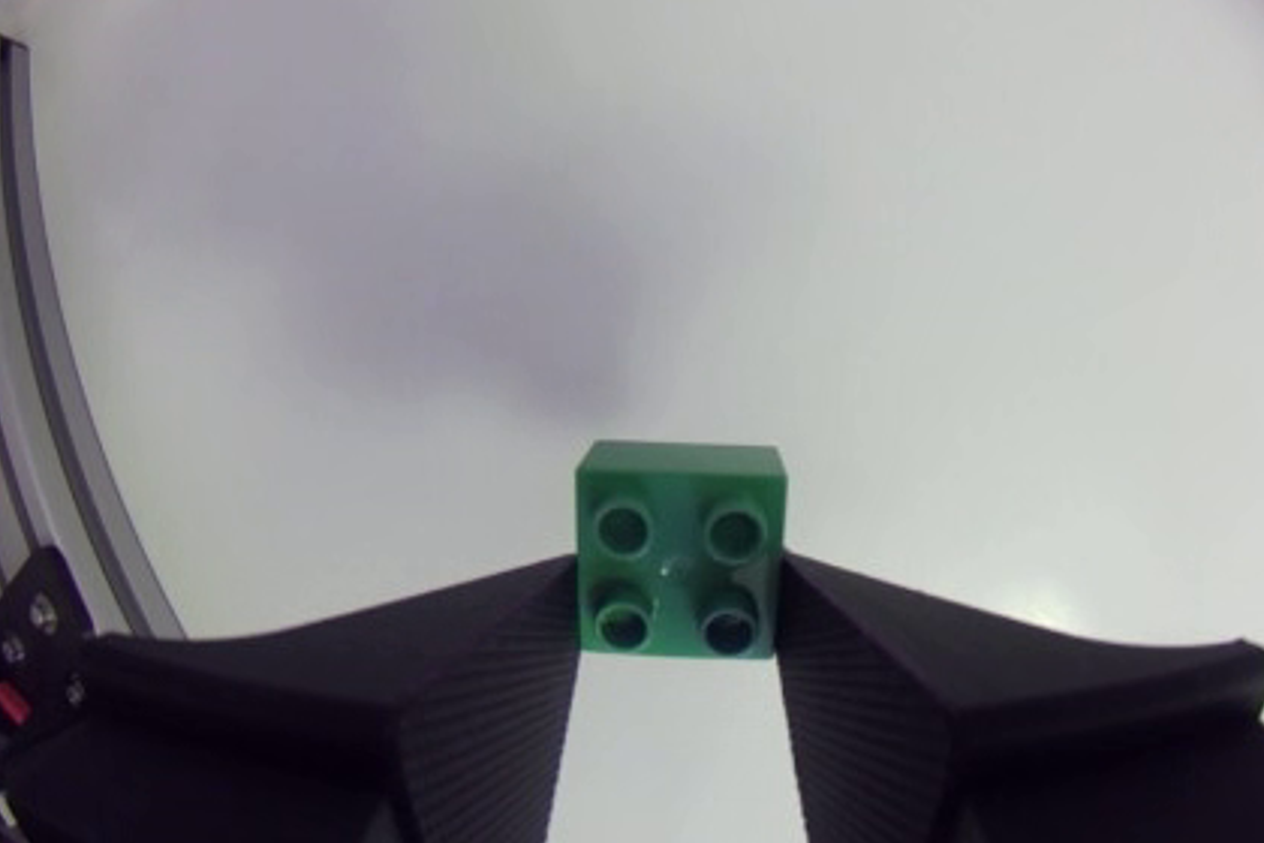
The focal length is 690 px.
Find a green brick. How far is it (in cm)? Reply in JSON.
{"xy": [681, 546], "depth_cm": 9.6}
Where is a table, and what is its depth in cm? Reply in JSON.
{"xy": [651, 155], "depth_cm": 17.9}
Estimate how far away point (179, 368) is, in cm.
18.7
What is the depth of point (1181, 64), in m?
0.171
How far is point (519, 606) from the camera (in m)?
0.072
